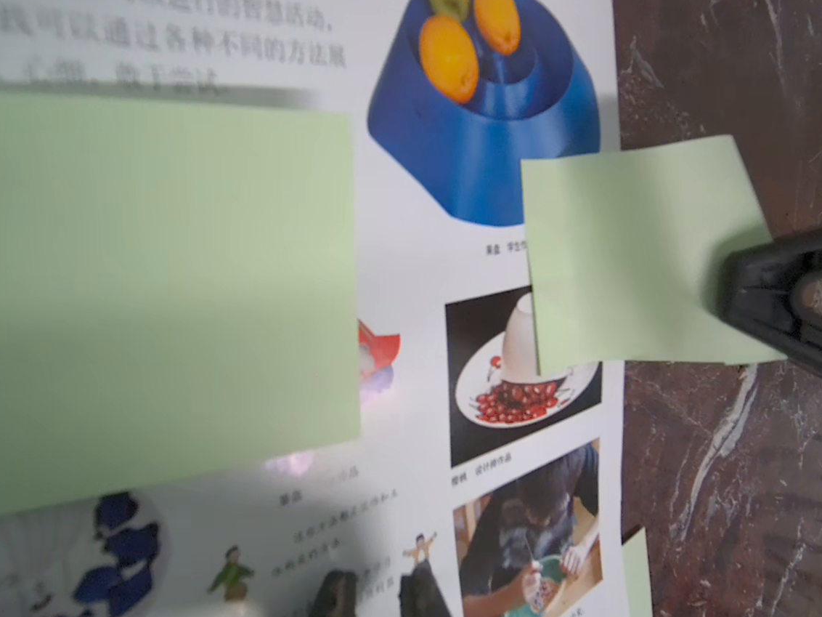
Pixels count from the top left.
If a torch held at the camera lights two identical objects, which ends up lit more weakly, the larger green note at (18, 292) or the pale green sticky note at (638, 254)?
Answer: The pale green sticky note.
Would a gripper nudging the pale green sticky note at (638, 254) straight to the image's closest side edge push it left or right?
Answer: Right.
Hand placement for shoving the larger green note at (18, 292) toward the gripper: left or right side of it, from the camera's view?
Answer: Left.
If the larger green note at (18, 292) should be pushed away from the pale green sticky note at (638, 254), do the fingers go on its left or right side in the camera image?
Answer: Right.
